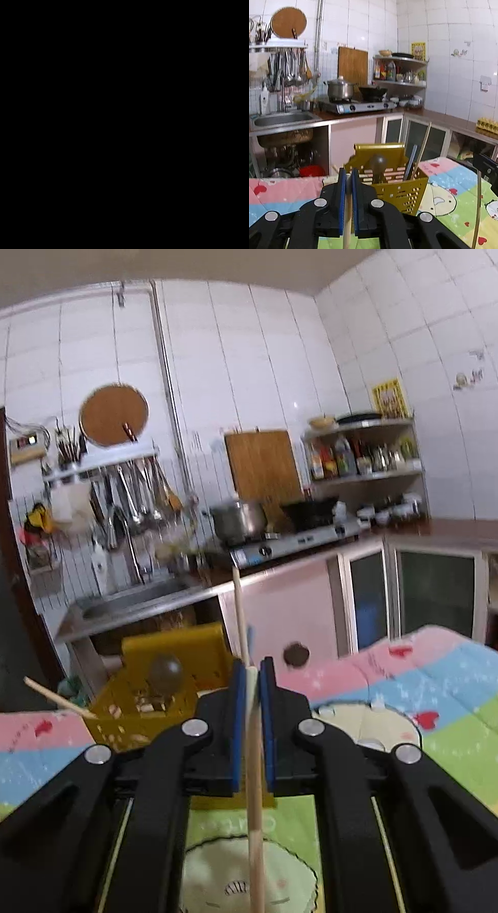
(1) What depth would a depth sensor at the camera report for the point at <481, 104>?
Solution: 1.6 m.
(2) What depth would a depth sensor at the camera report for the round dark knob seen at <377, 162>?
Solution: 0.3 m.
(3) What depth would a depth sensor at the camera report for the point at <443, 25>?
Solution: 1.7 m.
(4) What depth would a depth sensor at the camera report for the point at <345, 159>?
Solution: 1.4 m.
(5) What depth would a depth sensor at the camera report for the point at <313, 194>?
Solution: 0.3 m.
(6) What depth would a depth sensor at the camera report for the point at <297, 168>?
Solution: 1.3 m.
(7) How far would I have to move to get from the point at <345, 159> to the round dark knob seen at <377, 162> in a straight line?
Solution: 1.1 m.
